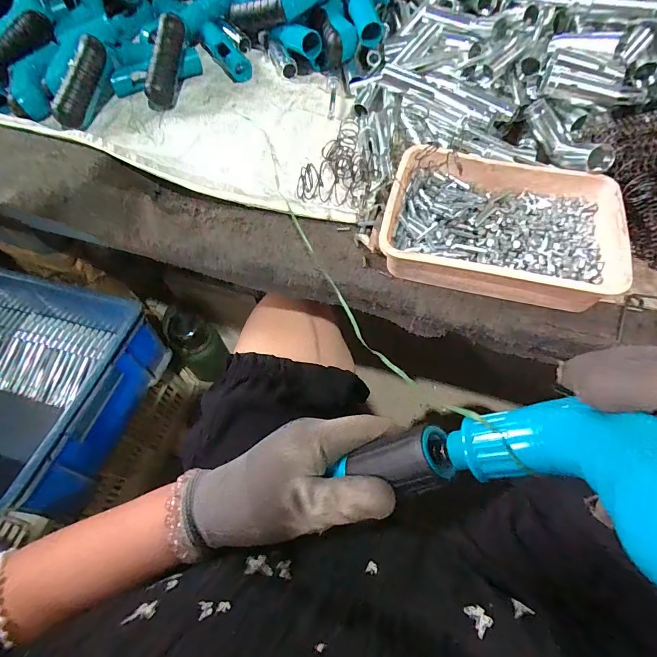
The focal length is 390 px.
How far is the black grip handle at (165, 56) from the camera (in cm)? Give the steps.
Opposite edges: (177, 15), (155, 111)
Real size: about 12.0 cm
Size in the image = sqrt((177 - 155)^2 + (111 - 15)^2) = 98 px
Distance from the camera = focal length * real size / size in the image = 390 * 12.0 / 98 = 47.8 cm
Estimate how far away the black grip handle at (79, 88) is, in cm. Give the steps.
Opposite edges: (97, 38), (62, 127)
Real size: about 11.4 cm
Size in the image = sqrt((97 - 62)^2 + (127 - 38)^2) = 96 px
Distance from the camera = focal length * real size / size in the image = 390 * 11.4 / 96 = 46.3 cm
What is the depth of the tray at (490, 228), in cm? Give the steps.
Opposite edges: (384, 212), (631, 252)
Real size: about 23.1 cm
Size in the image = sqrt((631 - 384)^2 + (252 - 212)^2) = 250 px
Distance from the camera = focal length * real size / size in the image = 390 * 23.1 / 250 = 36.0 cm
